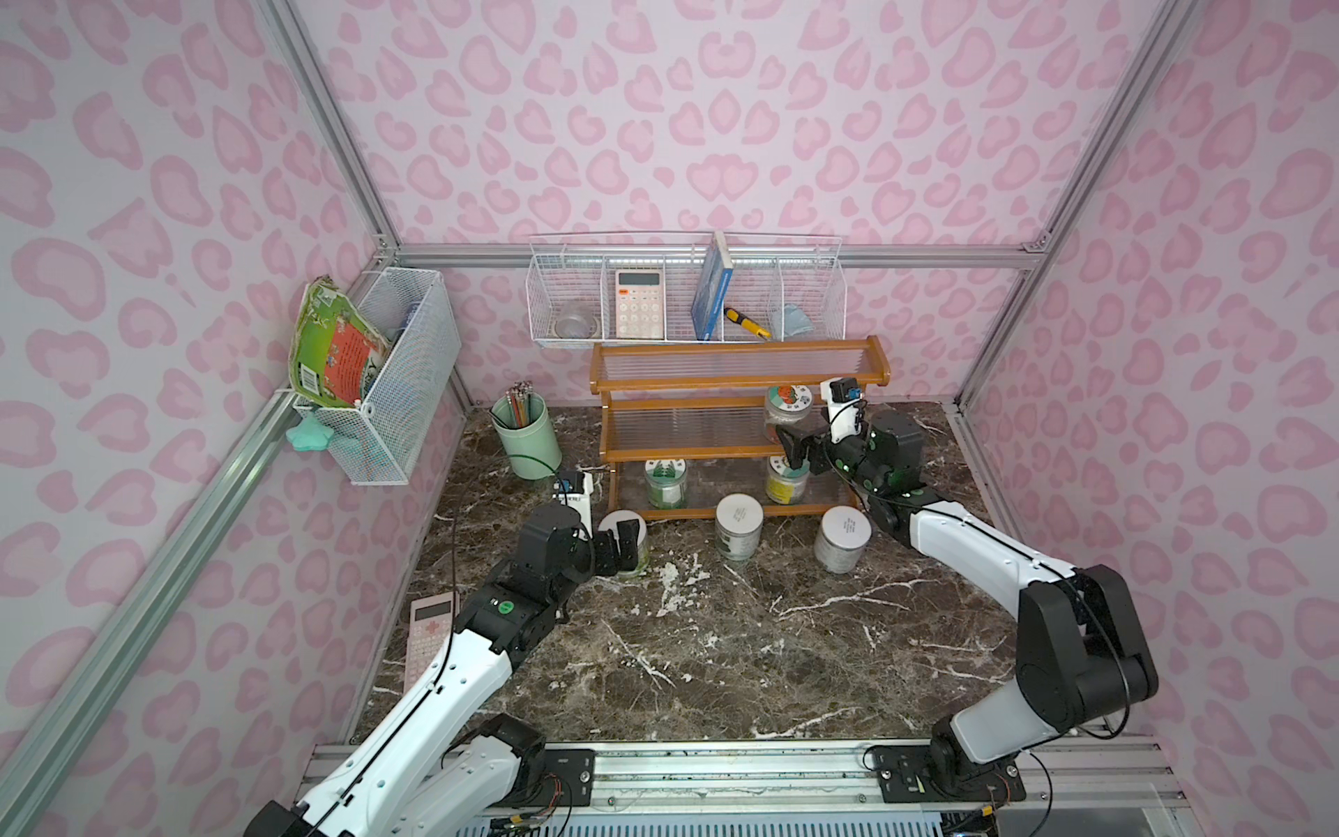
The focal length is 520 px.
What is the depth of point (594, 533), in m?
0.687
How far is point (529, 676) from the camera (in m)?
0.845
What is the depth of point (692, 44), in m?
0.755
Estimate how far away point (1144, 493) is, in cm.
79.9
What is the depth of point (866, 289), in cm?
105.3
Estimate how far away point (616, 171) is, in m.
0.881
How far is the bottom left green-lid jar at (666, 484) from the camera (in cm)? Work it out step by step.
Endpoints: (666, 458), (666, 510)
Actual span: about 10.6 cm
Apparent span = 510 - 458 = 52 px
Depth = focal length * actual span / apparent span = 520 * 10.6 / 52 = 106.0 cm
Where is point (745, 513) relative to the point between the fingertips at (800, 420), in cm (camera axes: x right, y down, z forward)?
-8.7, 16.3, 5.0
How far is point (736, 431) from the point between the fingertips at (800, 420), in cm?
26.9
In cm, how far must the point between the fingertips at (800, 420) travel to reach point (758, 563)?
28.5
